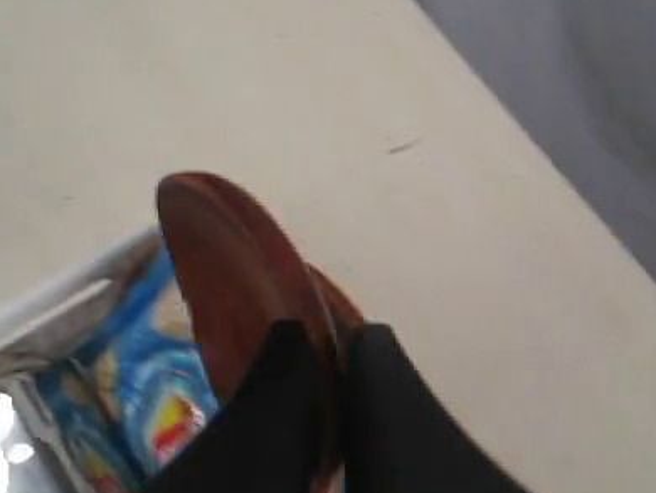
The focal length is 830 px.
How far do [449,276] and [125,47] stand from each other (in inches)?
8.34

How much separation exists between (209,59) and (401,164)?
4.72 inches

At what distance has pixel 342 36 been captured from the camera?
1.540 feet

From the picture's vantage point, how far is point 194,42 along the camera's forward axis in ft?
1.450

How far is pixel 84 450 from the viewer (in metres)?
0.329

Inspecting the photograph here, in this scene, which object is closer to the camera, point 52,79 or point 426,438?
point 426,438

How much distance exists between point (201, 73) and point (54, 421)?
0.653 feet

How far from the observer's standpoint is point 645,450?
457mm

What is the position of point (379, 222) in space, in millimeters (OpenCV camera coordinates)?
(28, -13, 446)

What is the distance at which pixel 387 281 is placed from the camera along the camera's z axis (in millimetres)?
439

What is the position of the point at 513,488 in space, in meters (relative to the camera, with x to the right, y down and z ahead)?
(0.017, 0.022, 0.078)

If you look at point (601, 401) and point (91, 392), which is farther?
point (601, 401)

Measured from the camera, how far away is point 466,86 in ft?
1.589

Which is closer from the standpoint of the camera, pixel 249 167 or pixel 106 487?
pixel 106 487

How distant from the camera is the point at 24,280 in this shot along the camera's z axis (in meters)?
0.388

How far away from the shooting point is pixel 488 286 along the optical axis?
0.455 meters

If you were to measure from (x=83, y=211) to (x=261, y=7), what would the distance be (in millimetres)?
154

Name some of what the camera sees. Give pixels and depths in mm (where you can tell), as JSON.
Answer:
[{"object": "red-brown wooden spoon", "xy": [234, 268]}, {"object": "steel cup", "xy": [9, 429], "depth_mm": 318}]
